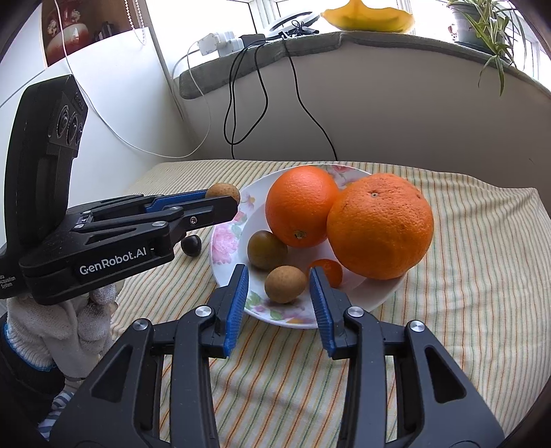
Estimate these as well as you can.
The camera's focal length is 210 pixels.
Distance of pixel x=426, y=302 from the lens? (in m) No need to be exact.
0.13

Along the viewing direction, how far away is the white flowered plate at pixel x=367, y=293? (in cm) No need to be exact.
13

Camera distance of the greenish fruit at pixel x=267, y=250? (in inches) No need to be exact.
7

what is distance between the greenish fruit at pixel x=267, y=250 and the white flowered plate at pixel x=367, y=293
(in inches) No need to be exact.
3

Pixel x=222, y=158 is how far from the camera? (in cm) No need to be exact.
57

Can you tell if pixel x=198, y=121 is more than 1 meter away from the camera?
no

